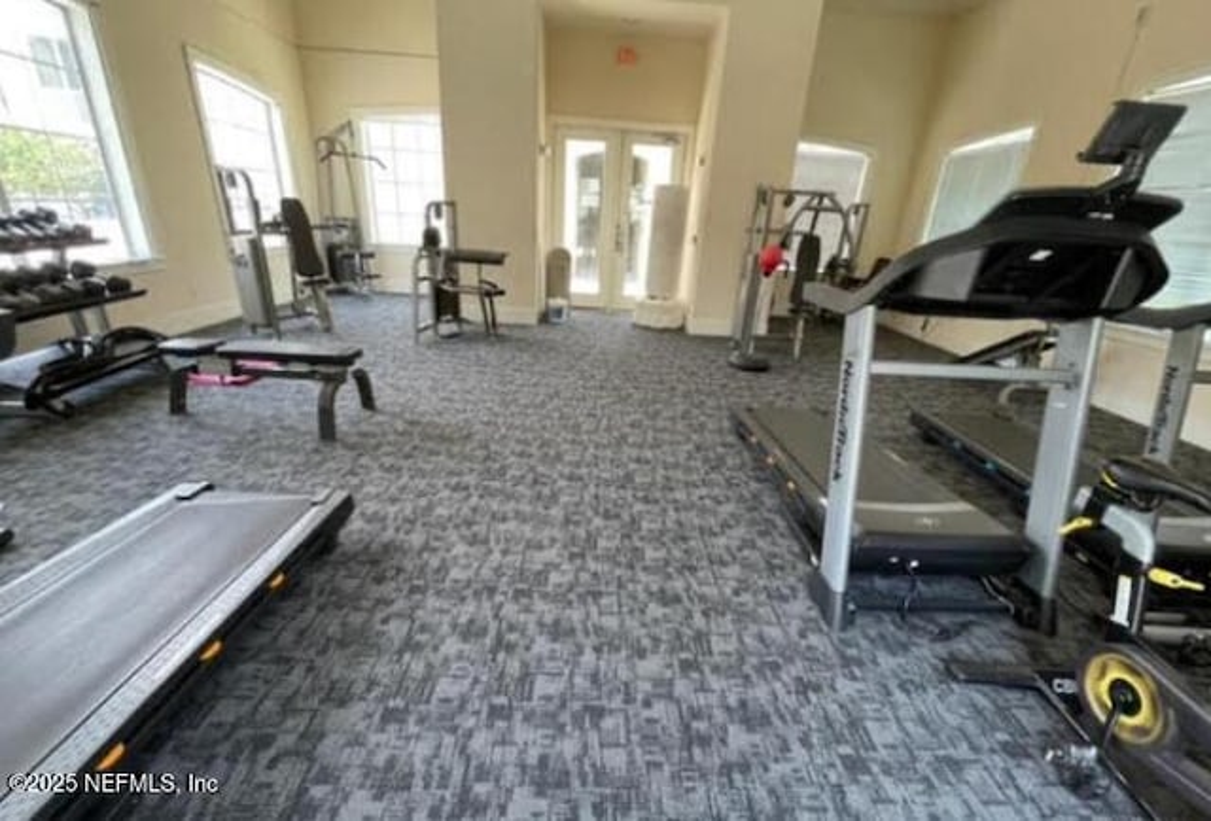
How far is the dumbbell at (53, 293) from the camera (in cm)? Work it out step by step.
Endpoints: (34, 294), (72, 291)
Actual size ≈ 23.9 cm
Size in the image = √((72 − 34)² + (294 − 291)²) = 38 px
Focal length ≈ 530 px
Distance = focal length × actual size / size in the image = 530 × 23.9 / 38 = 333.3 cm
